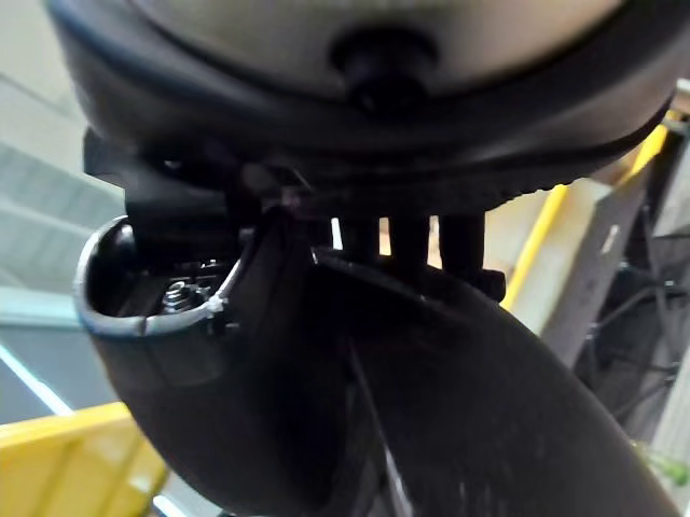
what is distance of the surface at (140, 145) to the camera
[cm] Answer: 6.1 centimeters
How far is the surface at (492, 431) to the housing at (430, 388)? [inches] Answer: 0.5 inches
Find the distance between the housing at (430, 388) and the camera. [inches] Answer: 2.6 inches
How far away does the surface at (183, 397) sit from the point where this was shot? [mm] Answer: 62 millimeters
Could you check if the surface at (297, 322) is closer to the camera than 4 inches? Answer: Yes
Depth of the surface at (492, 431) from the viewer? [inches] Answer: 2.4 inches
